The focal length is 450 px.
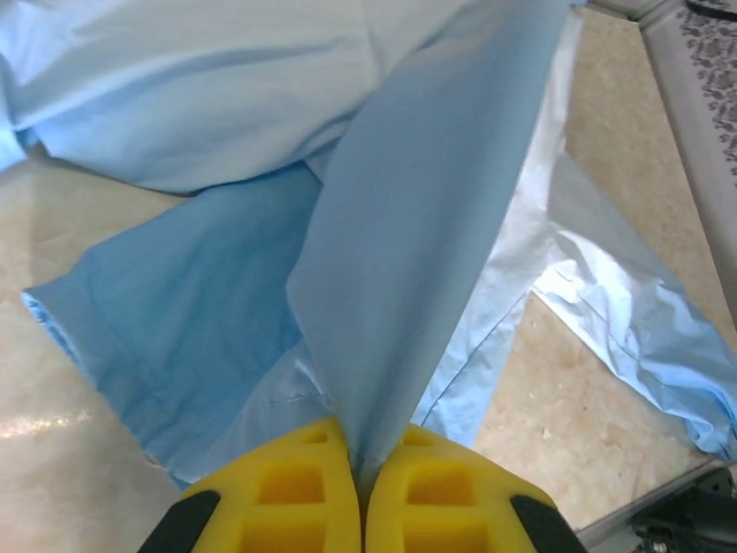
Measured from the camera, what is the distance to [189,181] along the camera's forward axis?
330 mm

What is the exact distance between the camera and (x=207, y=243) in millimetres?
318

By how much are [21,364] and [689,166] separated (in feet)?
3.10

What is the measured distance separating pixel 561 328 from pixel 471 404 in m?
0.19

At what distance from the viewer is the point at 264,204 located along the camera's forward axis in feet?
1.10

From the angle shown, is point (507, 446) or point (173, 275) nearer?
point (173, 275)

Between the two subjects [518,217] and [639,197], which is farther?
[639,197]

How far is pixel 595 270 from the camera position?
51.2 centimetres

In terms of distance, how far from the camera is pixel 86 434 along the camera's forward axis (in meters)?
0.30

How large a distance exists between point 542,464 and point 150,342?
1.309ft

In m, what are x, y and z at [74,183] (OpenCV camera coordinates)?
(-0.211, -0.071, 0.330)

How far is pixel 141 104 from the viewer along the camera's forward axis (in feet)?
1.02

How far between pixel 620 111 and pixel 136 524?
2.639 feet

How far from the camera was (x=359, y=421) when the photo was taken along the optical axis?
0.08m

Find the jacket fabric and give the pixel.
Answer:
(426, 230)

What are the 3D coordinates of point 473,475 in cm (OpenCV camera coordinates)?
(1.7, 3.0, 7.0)

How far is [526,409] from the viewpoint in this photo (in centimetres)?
47.3

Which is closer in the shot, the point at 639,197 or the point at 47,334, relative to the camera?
the point at 47,334
